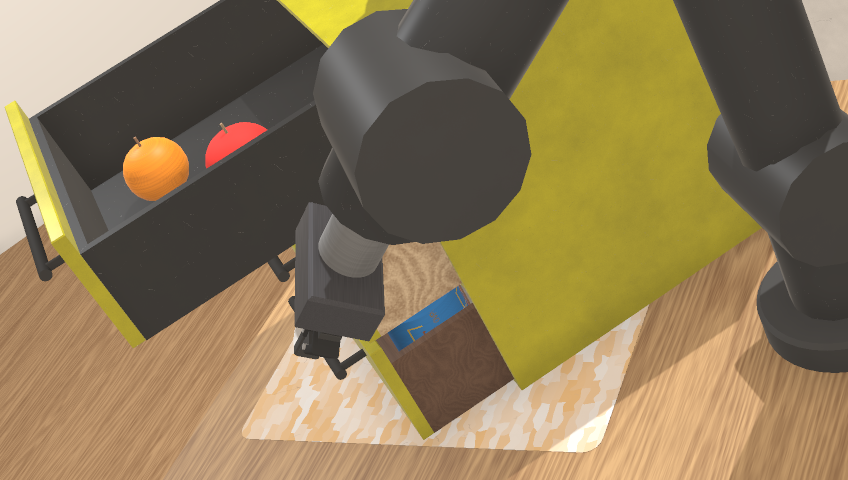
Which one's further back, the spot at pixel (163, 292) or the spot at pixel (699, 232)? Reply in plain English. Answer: the spot at pixel (699, 232)
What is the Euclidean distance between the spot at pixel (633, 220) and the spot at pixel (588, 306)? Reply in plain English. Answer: Roughly 3.5 inches.
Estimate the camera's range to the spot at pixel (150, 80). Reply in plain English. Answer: 48.9 inches.
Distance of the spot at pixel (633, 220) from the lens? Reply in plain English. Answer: I'd estimate 45.5 inches.
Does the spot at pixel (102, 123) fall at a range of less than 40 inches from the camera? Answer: No.
